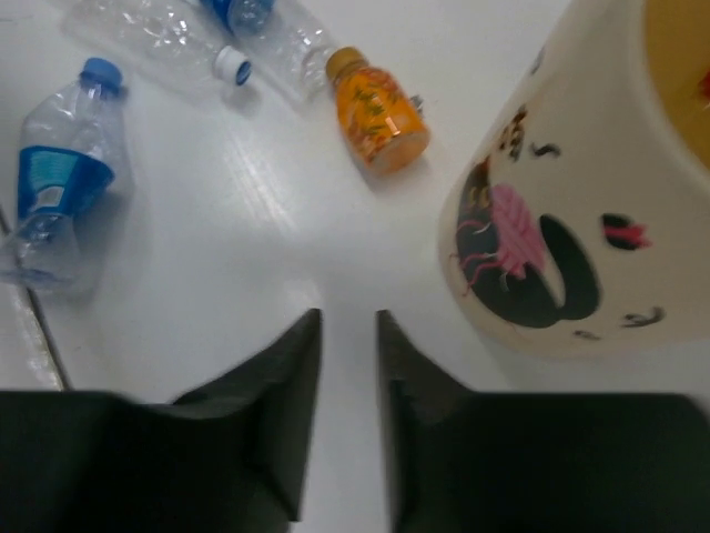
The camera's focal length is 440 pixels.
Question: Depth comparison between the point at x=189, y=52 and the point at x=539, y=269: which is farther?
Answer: The point at x=189, y=52.

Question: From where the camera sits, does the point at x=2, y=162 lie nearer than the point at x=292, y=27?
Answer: Yes.

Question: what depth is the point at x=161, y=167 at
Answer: 398 mm.

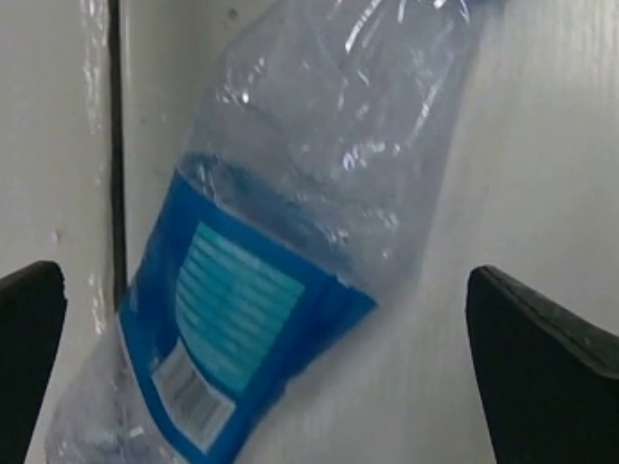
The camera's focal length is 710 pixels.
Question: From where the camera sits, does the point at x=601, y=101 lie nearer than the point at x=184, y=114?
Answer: Yes.

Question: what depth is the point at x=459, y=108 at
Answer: 215 mm.

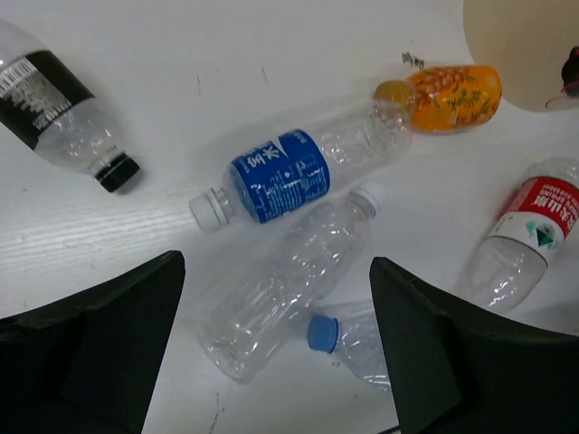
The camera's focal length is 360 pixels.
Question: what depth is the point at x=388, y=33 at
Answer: 386 mm.

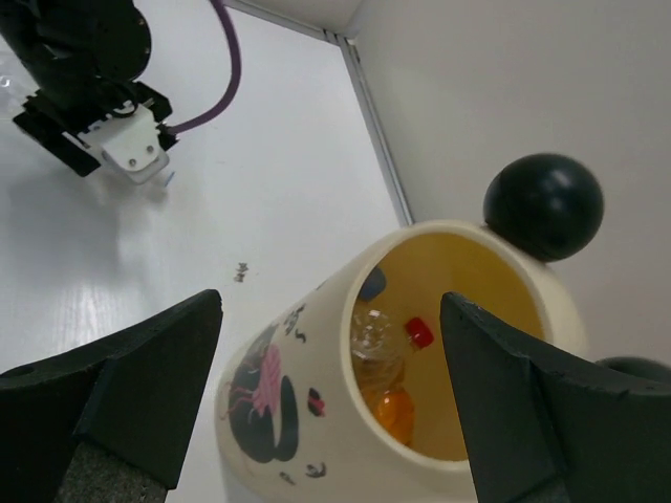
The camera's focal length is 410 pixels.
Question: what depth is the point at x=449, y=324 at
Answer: 138 mm.

